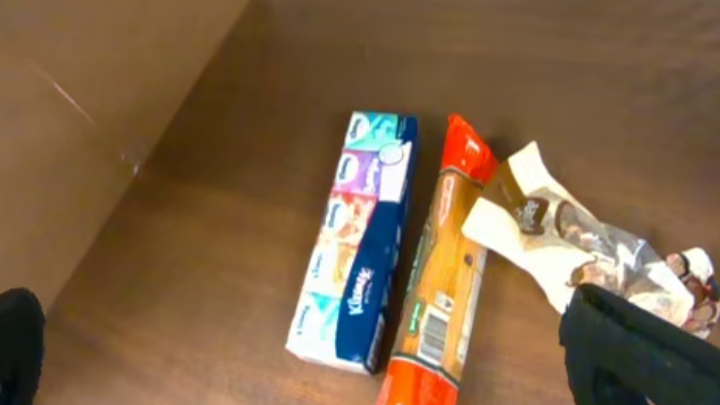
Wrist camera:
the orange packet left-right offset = Right by 10.6 cm
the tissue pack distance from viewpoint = 48.8 cm
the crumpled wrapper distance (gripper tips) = 41.6 cm
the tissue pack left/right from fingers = Right by 3.7 cm
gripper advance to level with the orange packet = 27.7 cm
